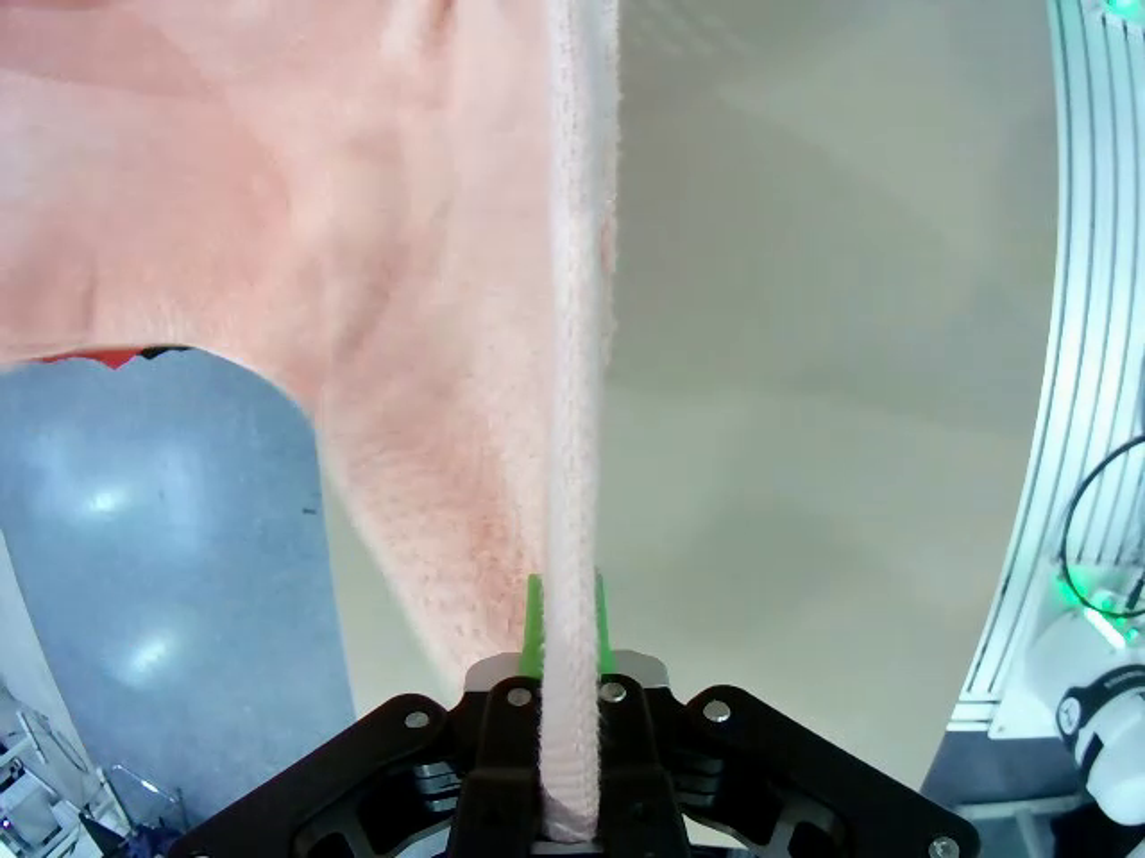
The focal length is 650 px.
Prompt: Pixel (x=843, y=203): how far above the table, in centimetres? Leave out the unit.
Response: 0.0

